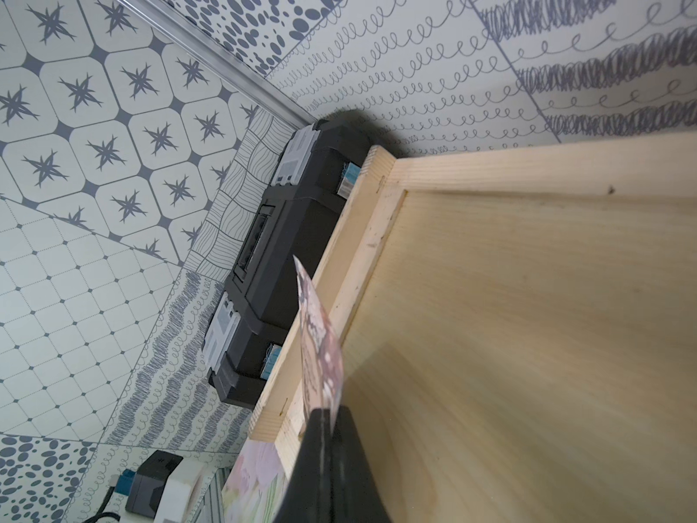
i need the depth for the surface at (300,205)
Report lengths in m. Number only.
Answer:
0.39
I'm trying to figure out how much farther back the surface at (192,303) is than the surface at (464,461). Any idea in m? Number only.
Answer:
0.45
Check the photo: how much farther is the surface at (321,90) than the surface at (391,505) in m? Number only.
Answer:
0.32
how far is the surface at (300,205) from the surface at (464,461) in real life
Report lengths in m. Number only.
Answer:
0.34
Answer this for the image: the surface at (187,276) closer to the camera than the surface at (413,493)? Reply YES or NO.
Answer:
NO
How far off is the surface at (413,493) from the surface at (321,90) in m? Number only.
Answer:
0.46
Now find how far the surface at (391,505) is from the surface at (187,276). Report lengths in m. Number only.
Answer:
0.53
